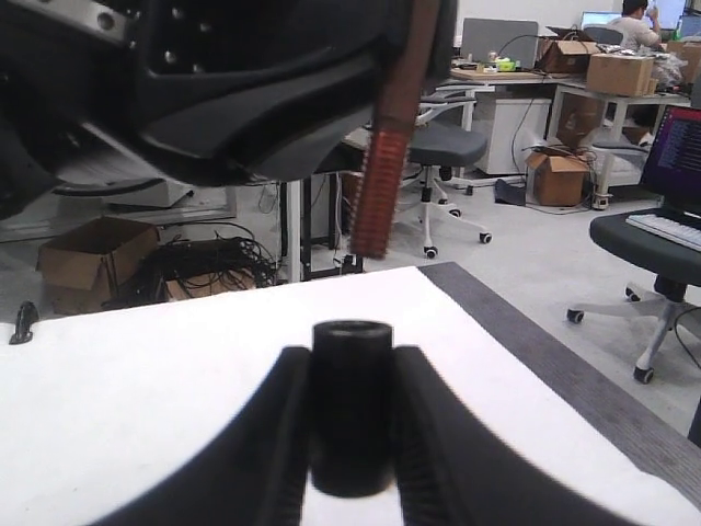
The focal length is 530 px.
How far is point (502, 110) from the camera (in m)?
3.332
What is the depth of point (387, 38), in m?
0.107
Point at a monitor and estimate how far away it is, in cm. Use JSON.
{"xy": [497, 42], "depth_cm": 342.2}
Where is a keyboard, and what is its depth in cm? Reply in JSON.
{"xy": [670, 227], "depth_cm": 172.2}
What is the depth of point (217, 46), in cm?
14.1
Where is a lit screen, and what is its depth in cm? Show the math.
Location: (677, 148)
Edges: (670, 106), (670, 197)
Span in the image = 197 - 106 = 91 px
Real span ≈ 30.6 cm
Distance from the camera = focal length * real span / span in the image = 530 * 30.6 / 91 = 178.2 cm
